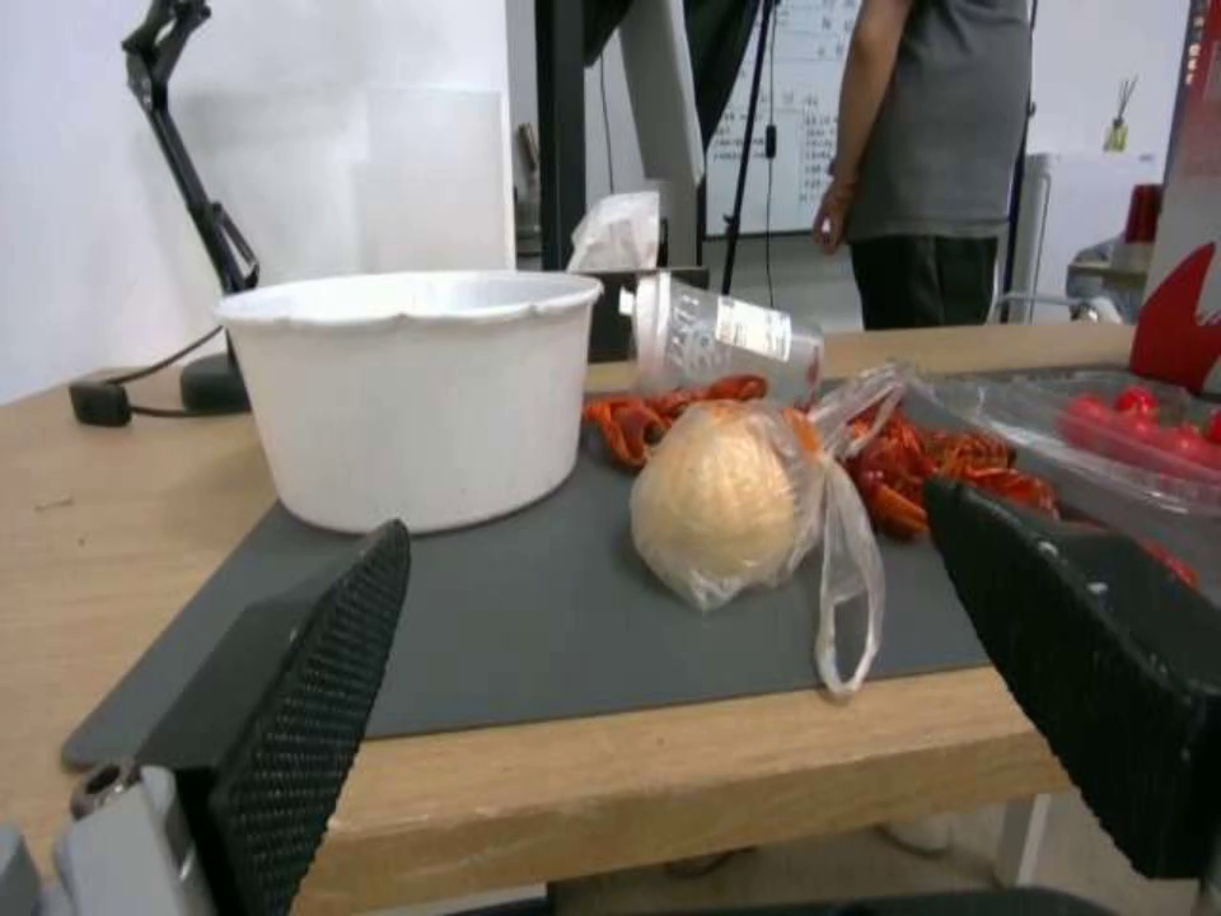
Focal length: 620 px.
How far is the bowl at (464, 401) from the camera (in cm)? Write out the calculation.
Real size ≈ 18.9 cm
Endpoints: (252, 405), (582, 399)
Size in pixels = √((582 - 252)² + (405 - 399)²) = 330 px
Depth = focal length · real size / size in pixels = 620 · 18.9 / 330 = 35.5 cm
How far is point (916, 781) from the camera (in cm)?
22.1
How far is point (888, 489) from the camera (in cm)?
34.1
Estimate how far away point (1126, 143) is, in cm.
280.2
